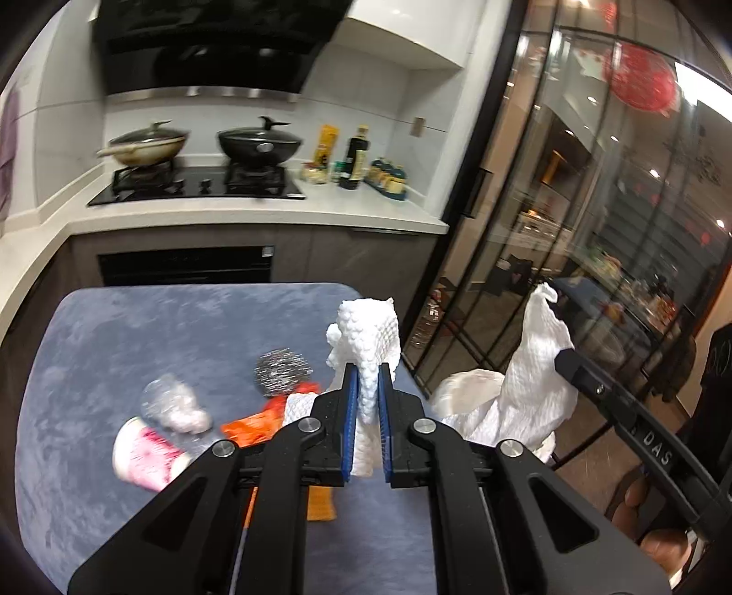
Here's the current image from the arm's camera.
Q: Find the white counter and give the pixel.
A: (275, 213)
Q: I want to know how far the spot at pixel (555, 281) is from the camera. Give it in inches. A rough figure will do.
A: 28 in.
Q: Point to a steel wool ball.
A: (282, 371)
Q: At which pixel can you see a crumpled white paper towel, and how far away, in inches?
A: (366, 327), 4 in
